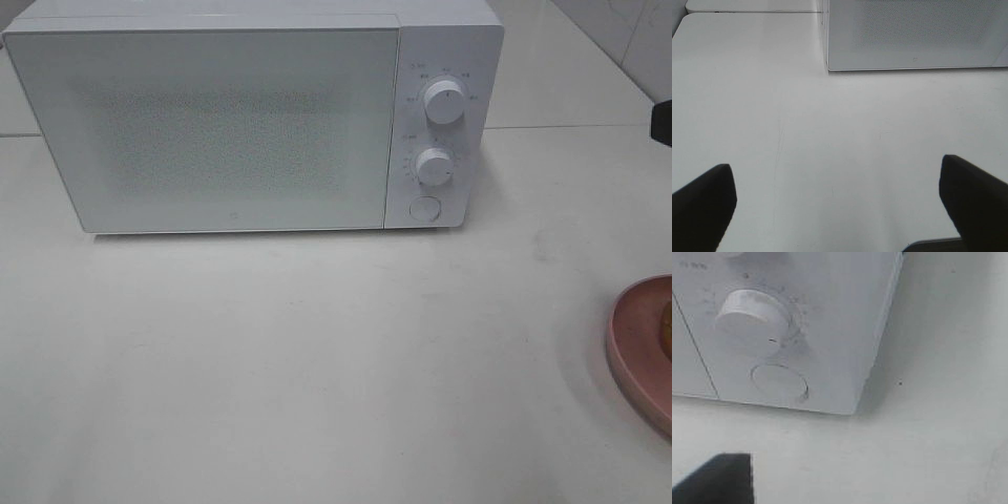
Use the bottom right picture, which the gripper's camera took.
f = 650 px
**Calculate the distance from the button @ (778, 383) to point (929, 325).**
~134 mm.

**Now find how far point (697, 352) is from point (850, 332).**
~96 mm.

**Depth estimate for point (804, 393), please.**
~420 mm.

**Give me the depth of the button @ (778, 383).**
~417 mm.

